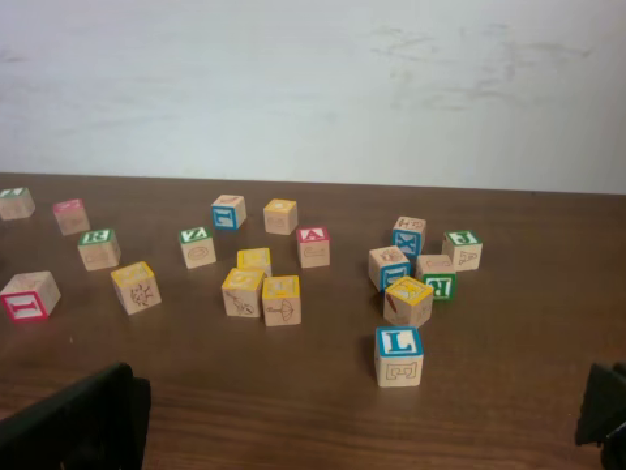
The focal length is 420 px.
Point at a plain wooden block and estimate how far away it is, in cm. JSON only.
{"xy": [101, 252], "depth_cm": 43.4}
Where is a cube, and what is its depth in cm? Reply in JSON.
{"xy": [279, 293], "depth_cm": 35.5}
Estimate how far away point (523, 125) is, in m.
0.566
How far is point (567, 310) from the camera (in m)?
0.382
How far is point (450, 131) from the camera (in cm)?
58.1
